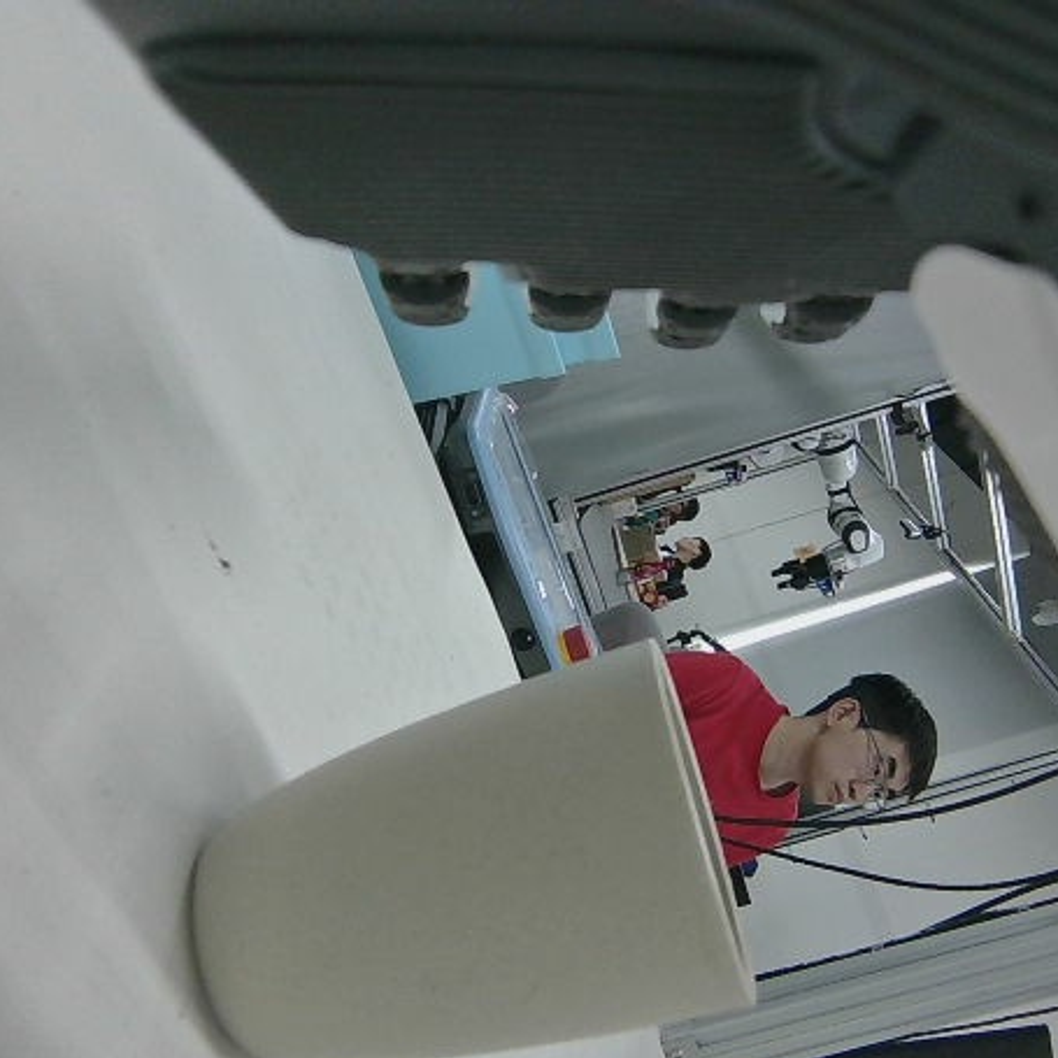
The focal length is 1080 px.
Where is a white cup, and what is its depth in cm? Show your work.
Pixel: (498, 877)
Edges: (412, 726), (495, 1048)
Size in pixels = sqrt((495 - 412)^2 + (1048 - 726)^2) = 333 px
Physical size: about 6.5 cm
Depth = focal length * physical size / size in pixels = 1080 * 6.5 / 333 = 21.1 cm
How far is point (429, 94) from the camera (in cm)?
7.8
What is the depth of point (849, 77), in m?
0.072
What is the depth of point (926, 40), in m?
0.061
